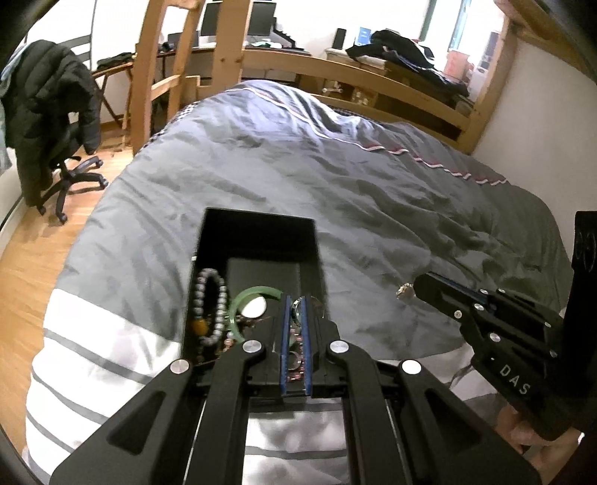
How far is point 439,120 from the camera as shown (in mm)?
795

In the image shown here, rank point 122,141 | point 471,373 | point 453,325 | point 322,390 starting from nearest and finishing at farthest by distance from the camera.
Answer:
point 322,390, point 471,373, point 453,325, point 122,141

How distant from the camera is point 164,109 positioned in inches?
56.08

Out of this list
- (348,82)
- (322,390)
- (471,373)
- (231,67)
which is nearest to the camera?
(322,390)

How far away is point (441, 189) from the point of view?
1.420 feet

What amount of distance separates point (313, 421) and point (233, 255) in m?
0.204

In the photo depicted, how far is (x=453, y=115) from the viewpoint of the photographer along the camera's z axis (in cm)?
71.2

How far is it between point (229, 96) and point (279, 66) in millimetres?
367

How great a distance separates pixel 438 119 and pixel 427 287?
41.96 inches

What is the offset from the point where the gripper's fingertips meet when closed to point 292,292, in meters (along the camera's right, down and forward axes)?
(-0.004, 0.016, 0.132)

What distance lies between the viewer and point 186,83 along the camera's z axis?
1.876 feet

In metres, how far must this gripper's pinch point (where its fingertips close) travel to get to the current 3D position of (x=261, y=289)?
0.117

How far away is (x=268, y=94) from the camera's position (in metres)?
0.446

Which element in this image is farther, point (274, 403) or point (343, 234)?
point (343, 234)

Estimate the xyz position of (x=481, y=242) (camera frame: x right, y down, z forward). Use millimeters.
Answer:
(388, -12, 370)

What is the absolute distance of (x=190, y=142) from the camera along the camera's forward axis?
0.305 metres

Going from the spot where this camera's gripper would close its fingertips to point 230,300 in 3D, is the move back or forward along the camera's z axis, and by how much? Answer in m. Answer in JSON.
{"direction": "forward", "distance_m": 0.105}

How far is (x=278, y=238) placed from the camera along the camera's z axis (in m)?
0.264

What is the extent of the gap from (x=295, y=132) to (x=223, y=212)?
31.3cm

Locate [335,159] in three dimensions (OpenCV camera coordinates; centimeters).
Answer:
(8.0, -18.3, 44.8)

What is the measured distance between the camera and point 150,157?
0.882 ft

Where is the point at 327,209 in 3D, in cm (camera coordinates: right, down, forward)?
(4.7, -5.8, 34.2)

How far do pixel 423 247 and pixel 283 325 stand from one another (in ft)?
1.083

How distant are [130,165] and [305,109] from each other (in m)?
0.424

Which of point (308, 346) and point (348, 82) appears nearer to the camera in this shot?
point (308, 346)

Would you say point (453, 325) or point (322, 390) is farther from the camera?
point (453, 325)

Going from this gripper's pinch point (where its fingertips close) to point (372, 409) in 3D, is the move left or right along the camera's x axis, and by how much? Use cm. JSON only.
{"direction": "right", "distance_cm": 2.1}
